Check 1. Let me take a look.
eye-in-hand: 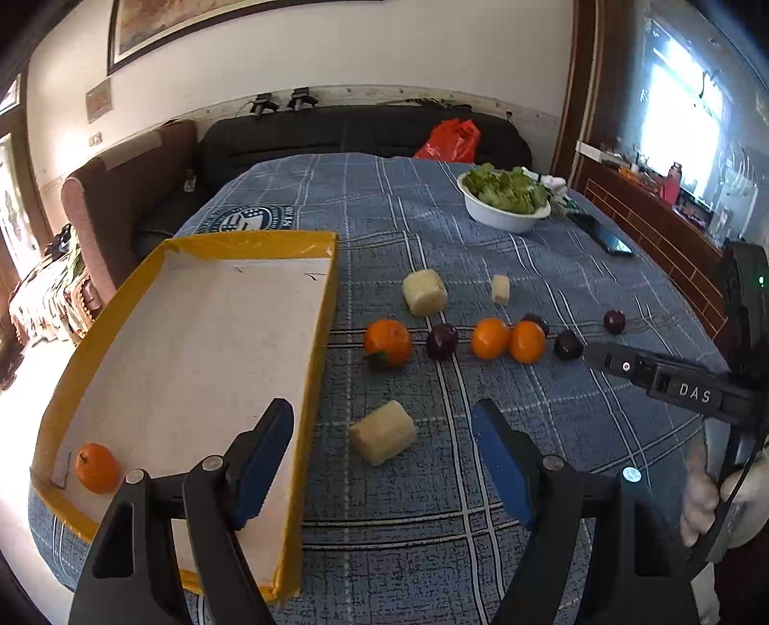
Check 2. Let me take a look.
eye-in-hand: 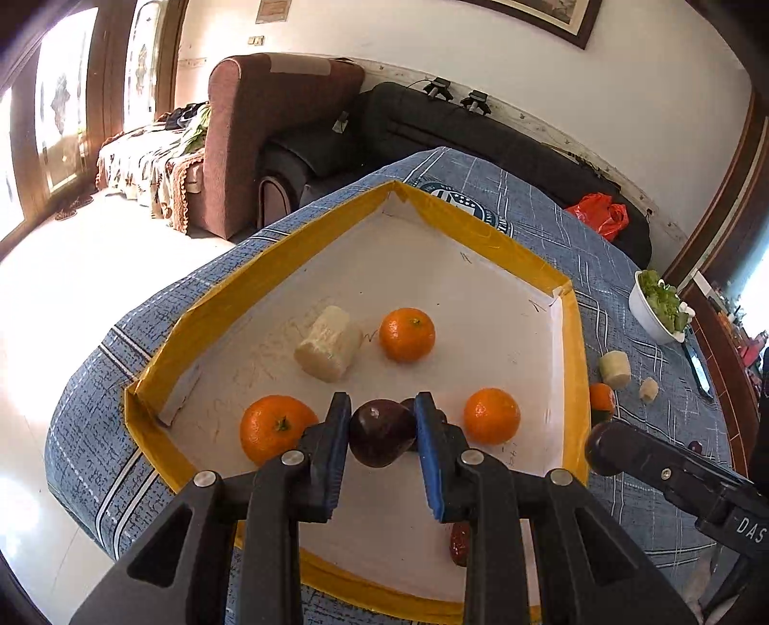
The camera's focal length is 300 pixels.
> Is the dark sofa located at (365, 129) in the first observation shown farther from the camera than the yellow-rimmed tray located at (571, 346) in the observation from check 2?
Yes.
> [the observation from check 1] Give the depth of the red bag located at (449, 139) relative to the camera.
Approximately 0.989 metres.
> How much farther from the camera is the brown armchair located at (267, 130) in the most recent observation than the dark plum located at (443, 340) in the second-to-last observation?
0.794 metres.
